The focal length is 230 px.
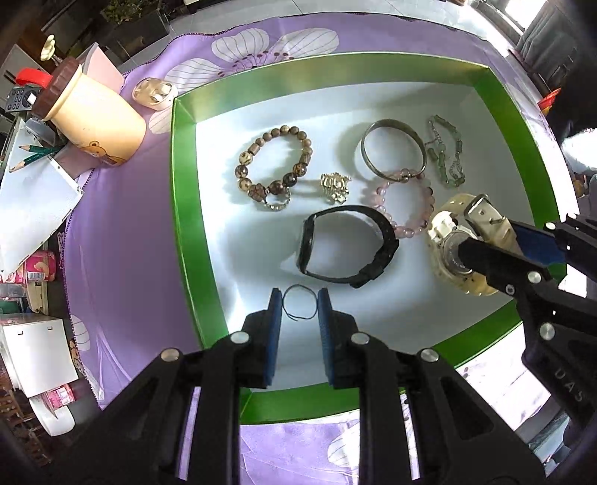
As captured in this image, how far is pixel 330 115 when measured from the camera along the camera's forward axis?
183 millimetres

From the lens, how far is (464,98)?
0.16m

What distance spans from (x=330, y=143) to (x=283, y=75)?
7.2cm

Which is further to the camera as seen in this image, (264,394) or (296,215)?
(296,215)

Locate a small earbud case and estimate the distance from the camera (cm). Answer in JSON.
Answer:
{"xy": [154, 92], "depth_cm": 18.7}

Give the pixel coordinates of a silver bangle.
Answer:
(394, 153)

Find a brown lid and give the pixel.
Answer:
[58, 89]

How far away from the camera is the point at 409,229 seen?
0.547 ft

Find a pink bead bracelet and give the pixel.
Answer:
(401,203)

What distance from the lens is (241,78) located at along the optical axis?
120 millimetres

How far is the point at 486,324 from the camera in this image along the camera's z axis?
11.2 centimetres

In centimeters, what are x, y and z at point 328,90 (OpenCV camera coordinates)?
(2.3, -11.3, 15.0)

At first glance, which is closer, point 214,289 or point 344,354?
point 344,354

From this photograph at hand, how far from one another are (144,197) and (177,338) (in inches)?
5.42

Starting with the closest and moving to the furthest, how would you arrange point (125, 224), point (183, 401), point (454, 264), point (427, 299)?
point (183, 401), point (454, 264), point (427, 299), point (125, 224)

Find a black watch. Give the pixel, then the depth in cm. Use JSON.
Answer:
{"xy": [345, 244], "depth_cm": 17.0}

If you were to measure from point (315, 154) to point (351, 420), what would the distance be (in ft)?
0.78

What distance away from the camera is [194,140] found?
0.14 m

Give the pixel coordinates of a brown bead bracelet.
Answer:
(274, 162)

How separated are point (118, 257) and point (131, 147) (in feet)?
0.39

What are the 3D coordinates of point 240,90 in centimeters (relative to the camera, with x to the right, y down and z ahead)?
(-3.9, -10.0, 13.1)

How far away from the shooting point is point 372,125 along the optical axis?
6.81 inches

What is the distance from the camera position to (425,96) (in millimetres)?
166
